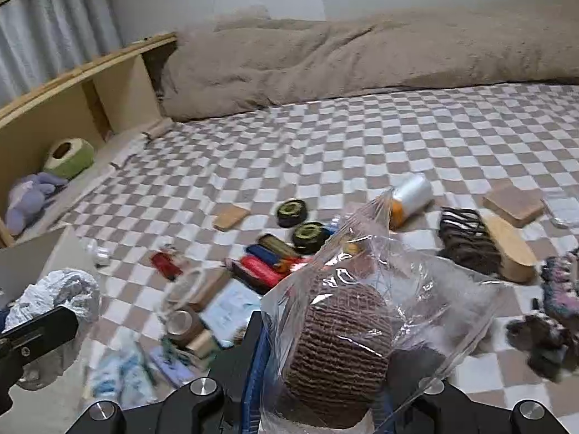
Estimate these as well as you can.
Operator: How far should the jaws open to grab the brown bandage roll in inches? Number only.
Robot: 0.9
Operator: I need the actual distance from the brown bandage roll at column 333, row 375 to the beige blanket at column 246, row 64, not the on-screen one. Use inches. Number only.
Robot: 40.9
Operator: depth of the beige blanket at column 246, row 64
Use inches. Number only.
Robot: 36.7
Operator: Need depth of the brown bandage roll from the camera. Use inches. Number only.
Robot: 3.0
